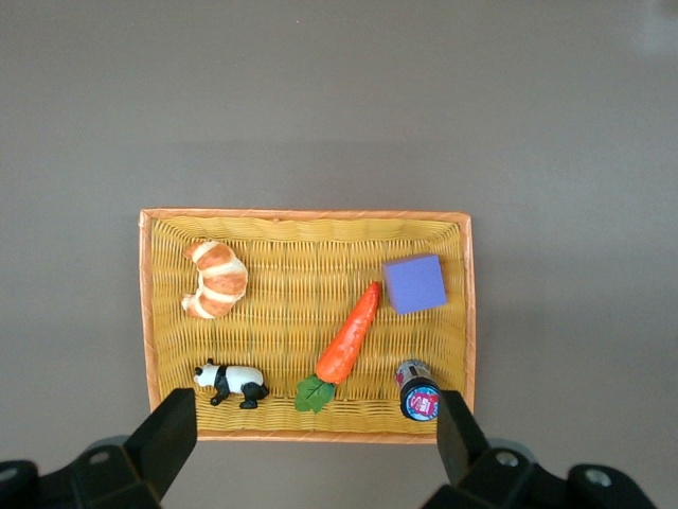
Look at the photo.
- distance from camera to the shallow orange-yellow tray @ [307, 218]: 49.0 cm
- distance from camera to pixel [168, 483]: 12.4 cm
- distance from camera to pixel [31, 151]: 54.2 cm
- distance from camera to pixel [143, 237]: 48.7 cm
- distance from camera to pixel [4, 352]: 55.8 cm
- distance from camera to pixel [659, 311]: 56.1 cm
